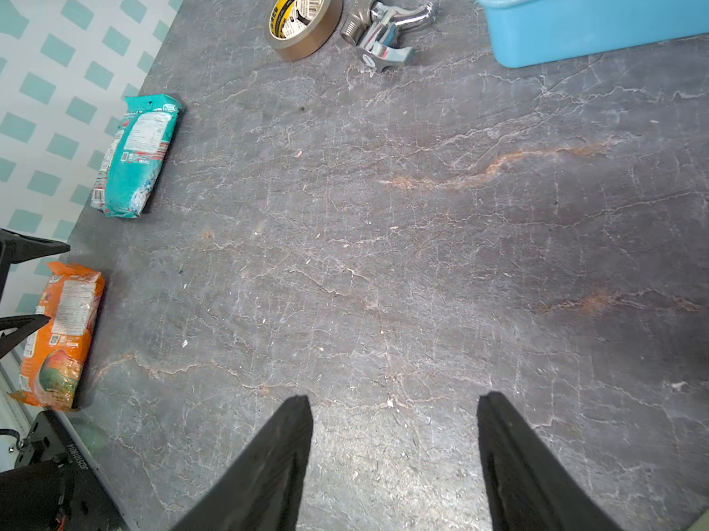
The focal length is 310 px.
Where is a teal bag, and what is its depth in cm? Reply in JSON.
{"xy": [134, 156], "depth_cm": 41.6}
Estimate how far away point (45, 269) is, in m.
0.509
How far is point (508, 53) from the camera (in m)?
0.245
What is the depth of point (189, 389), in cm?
31.3
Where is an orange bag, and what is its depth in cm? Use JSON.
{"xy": [56, 349], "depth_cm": 38.5}
